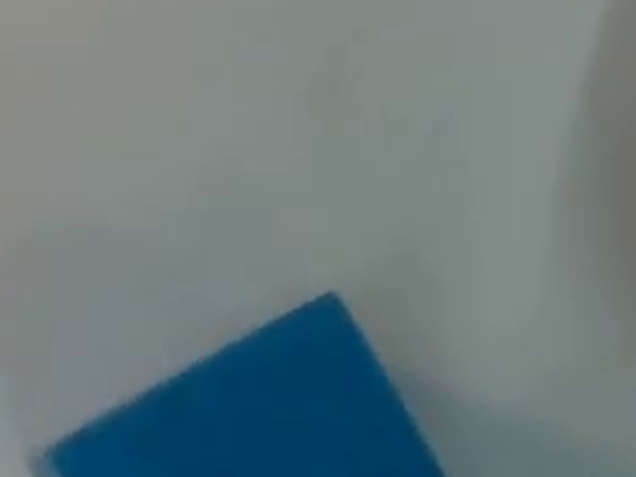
Please tell me the depth of the spot at pixel (158, 432) as seen from the camera.
Looks like 201 mm.

Estimate depth: the spot at pixel (352, 393).
209 mm from the camera.

Can you tell how far the spot at pixel (541, 103) is from the camera?
Maybe 281 mm.

what depth is the spot at pixel (557, 332) at
The camera is 272 mm from the spot at pixel (557, 332).

checking depth order, the spot at pixel (149, 398) or the spot at pixel (386, 122) nearer the camera?
The spot at pixel (149, 398), I think.

